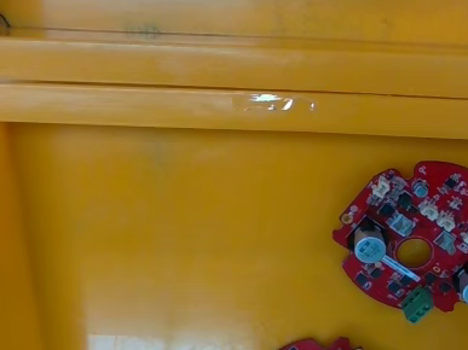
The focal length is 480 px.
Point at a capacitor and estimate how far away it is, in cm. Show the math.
Location: (371, 245)
Edges: (370, 228), (370, 263)
Apparent span = 263 − 228 = 35 px
Physical span ≈ 1.8 cm
Distance from the camera = focal length × physical span / apparent span = 480 × 1.8 / 35 = 24.7 cm
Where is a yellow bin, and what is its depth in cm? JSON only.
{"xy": [186, 241], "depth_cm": 26.9}
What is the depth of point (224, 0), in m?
0.228
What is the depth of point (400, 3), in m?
0.227
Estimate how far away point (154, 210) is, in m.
0.263
